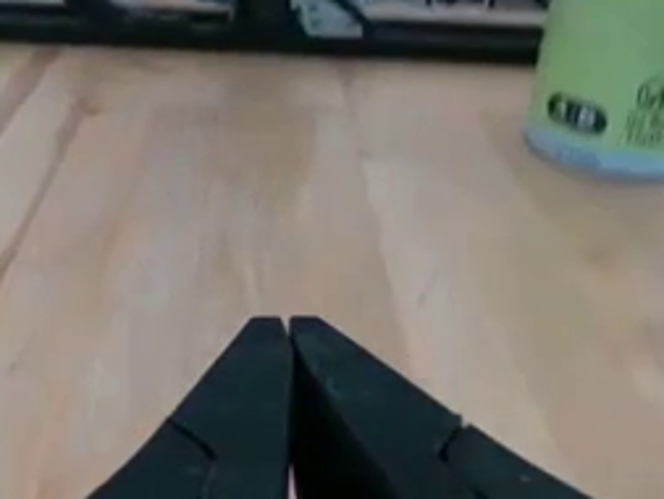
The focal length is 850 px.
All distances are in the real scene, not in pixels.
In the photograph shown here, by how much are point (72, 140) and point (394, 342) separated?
10.76 inches

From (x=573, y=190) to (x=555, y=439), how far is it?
239 mm

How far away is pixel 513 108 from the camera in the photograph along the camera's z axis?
67.0 centimetres

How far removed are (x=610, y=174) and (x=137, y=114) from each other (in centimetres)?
31.6

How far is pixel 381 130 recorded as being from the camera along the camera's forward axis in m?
0.61

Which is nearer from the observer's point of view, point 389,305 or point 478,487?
point 478,487

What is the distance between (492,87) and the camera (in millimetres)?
710

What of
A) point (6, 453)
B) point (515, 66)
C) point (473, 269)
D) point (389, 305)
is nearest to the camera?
point (6, 453)

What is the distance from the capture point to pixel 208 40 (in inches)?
28.53

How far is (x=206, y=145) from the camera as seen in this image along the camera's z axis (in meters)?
0.55

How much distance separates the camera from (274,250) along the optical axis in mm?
447

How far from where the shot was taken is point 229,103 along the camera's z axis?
623mm

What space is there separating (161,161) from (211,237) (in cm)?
9.9

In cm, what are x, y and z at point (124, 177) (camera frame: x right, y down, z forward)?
(-12.6, -4.4, 50.2)

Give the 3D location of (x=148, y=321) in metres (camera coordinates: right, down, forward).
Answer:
(-0.084, 0.033, 0.379)

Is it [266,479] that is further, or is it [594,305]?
[594,305]

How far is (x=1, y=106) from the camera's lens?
1.894 ft

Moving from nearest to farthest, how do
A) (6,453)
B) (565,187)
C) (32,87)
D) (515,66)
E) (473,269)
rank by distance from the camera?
1. (6,453)
2. (473,269)
3. (565,187)
4. (32,87)
5. (515,66)

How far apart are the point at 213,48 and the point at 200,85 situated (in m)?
0.09

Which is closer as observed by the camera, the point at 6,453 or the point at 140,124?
the point at 6,453

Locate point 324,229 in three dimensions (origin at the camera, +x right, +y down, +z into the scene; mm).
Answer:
(-6, -11, 473)

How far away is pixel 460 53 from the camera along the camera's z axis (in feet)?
2.46

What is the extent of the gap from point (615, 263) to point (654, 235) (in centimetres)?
5.0
